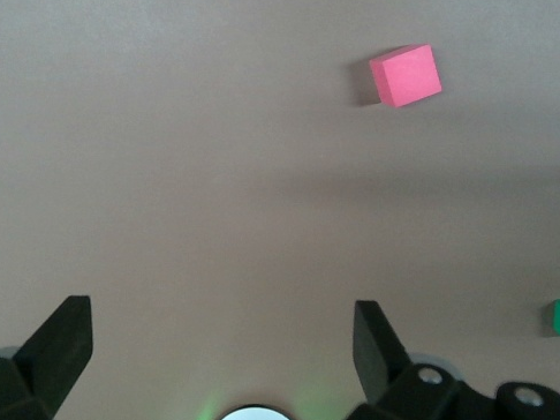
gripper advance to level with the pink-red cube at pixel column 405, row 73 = 38.0 centimetres
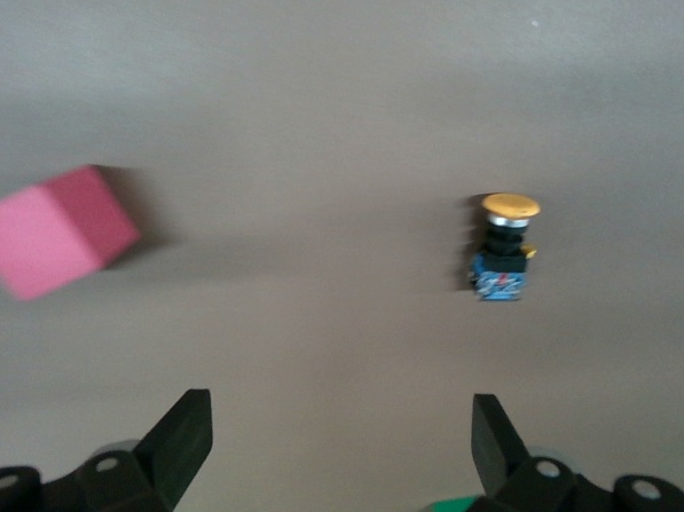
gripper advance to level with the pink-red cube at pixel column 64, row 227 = 10.6 centimetres
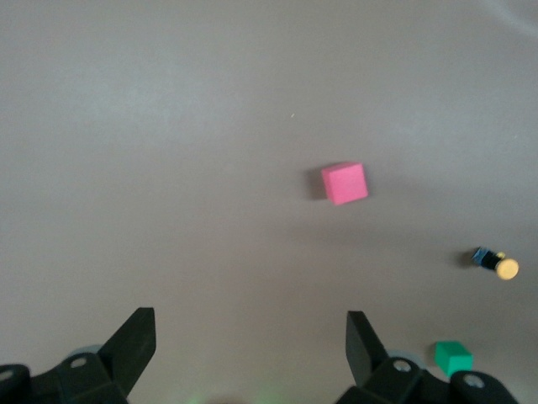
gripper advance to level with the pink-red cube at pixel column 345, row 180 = 40.8 centimetres
